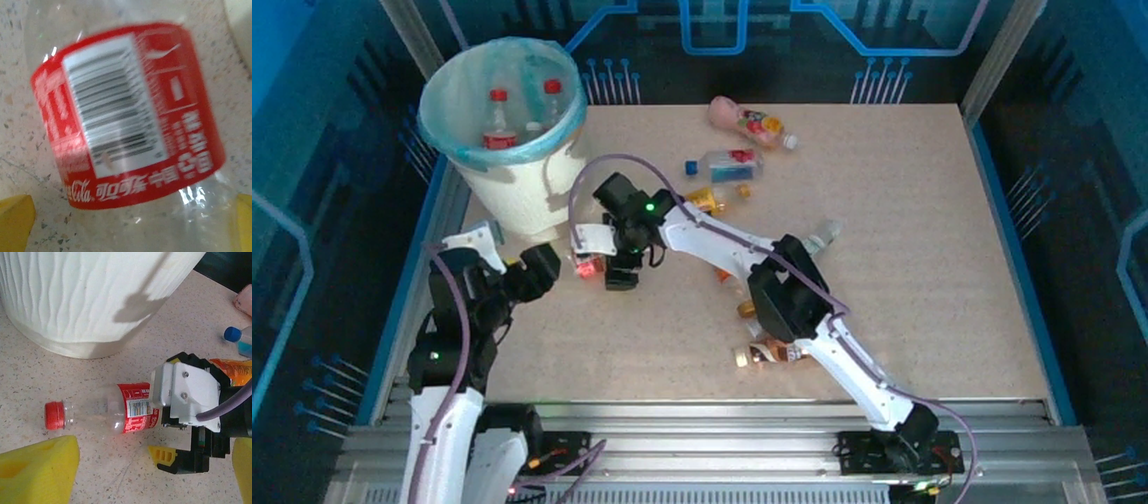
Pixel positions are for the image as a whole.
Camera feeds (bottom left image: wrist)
Depth-wise, along the approach, the red-labelled bottle near x=103, y=415 lies in front of the fingers by 13.5 centimetres.
The side-to-side move that centers the gripper on the red-labelled bottle near x=103, y=415 is 6.0 centimetres left.
